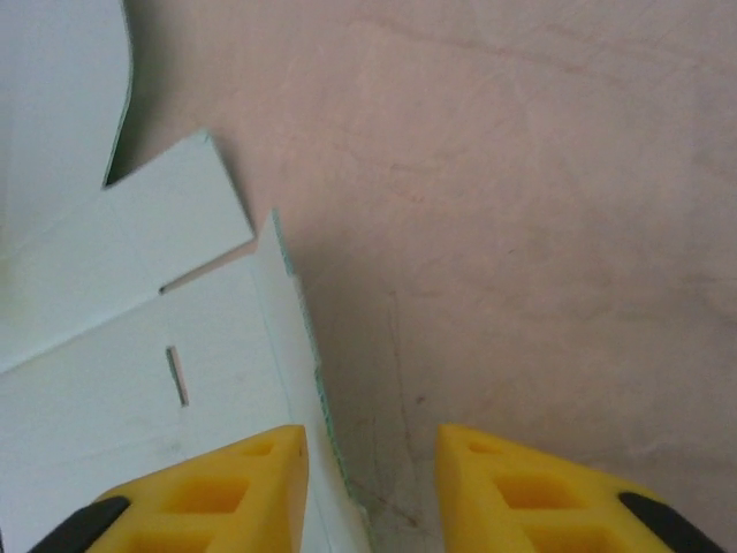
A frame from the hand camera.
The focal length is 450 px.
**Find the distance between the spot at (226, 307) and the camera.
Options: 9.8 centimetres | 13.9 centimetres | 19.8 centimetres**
13.9 centimetres

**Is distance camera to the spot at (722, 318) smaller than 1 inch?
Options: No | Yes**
No

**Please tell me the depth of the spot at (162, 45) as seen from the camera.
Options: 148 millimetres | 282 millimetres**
148 millimetres

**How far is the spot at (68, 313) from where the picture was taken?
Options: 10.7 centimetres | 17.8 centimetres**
17.8 centimetres

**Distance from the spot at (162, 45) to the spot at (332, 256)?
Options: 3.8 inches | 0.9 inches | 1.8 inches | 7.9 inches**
3.8 inches

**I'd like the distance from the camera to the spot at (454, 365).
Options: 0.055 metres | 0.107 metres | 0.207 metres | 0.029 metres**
0.107 metres

